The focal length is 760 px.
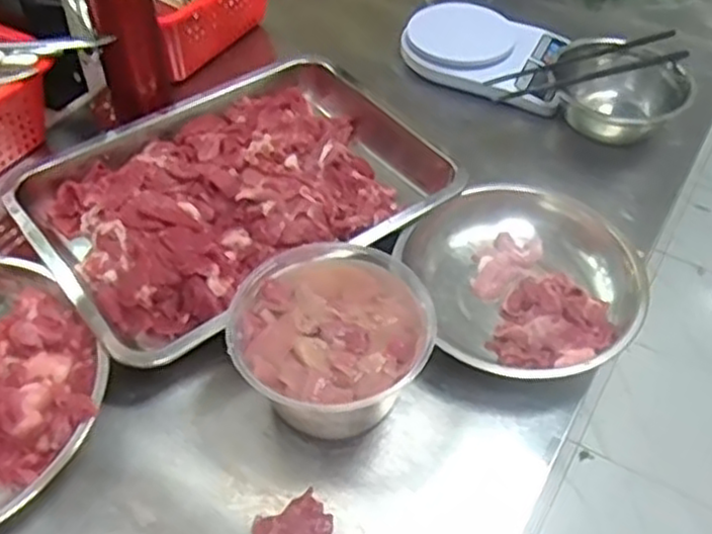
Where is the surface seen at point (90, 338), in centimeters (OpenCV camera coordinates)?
(-19.8, 5.3, 57.5)

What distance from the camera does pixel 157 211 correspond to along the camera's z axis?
648mm

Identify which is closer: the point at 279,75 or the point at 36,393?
the point at 36,393

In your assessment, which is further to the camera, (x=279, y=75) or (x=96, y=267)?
(x=279, y=75)

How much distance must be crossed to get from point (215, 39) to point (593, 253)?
1.606 feet

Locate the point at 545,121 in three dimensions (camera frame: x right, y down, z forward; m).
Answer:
(0.206, -0.158, 0.814)

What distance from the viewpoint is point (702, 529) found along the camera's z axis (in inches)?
53.62

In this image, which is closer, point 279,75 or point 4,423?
point 4,423

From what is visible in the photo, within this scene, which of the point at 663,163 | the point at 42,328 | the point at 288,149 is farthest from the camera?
the point at 663,163

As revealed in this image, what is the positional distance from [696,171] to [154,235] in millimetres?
1718

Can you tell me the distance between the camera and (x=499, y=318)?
0.633m

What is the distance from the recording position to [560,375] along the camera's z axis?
560mm

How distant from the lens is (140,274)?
23.76 inches

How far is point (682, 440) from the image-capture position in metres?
1.443

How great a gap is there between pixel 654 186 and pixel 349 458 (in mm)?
431

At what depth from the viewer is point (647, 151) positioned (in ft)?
2.626

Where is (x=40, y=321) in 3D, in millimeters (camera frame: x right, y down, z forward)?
(-240, 41, 588)

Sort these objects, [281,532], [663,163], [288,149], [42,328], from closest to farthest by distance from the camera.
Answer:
[281,532], [42,328], [288,149], [663,163]

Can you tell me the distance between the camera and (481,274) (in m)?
0.650

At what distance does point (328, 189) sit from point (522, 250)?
0.184 m

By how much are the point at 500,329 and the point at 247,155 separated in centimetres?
27.6

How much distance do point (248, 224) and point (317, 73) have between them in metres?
0.219

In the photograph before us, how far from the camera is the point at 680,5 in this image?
0.990m
